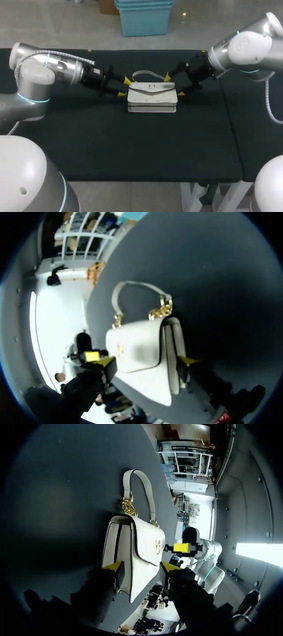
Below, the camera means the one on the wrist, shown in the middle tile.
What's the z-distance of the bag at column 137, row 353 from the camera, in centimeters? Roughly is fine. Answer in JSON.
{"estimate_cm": 13}
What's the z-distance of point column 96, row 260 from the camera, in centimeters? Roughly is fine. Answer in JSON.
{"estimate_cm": 256}
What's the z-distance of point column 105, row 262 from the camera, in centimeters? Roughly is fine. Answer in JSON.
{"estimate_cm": 221}
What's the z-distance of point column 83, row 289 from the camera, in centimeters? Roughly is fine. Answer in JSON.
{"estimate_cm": 232}
